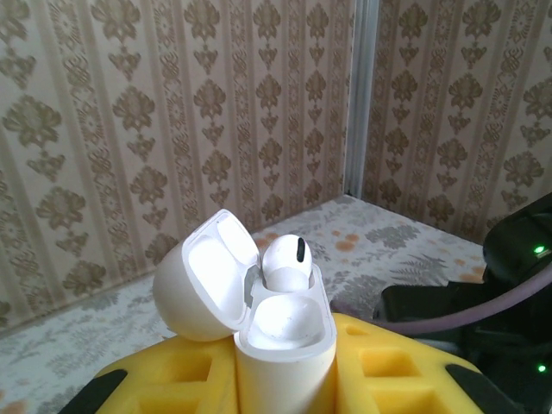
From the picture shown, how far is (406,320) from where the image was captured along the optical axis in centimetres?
21.7

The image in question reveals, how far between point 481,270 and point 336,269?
27.1 cm

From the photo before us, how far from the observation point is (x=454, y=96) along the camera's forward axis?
716 mm

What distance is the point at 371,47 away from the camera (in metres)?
0.82

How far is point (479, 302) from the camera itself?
0.761 feet

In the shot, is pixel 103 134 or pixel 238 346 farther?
pixel 103 134

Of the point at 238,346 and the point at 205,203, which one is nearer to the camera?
the point at 238,346

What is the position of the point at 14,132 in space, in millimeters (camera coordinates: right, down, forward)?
(-366, -104, 460)

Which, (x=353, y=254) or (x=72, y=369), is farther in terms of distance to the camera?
(x=353, y=254)

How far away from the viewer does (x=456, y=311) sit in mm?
223

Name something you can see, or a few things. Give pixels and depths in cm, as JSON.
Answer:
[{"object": "white charging case", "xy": [285, 345], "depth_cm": 6.6}]

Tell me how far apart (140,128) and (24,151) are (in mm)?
167

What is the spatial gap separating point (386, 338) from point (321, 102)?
0.81 m

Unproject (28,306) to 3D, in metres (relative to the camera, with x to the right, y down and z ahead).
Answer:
(-0.407, 0.161, 0.541)

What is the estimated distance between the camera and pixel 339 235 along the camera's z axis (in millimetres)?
744

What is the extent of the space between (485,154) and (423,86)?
0.664ft

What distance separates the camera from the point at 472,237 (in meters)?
0.78

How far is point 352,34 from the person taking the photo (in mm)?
817
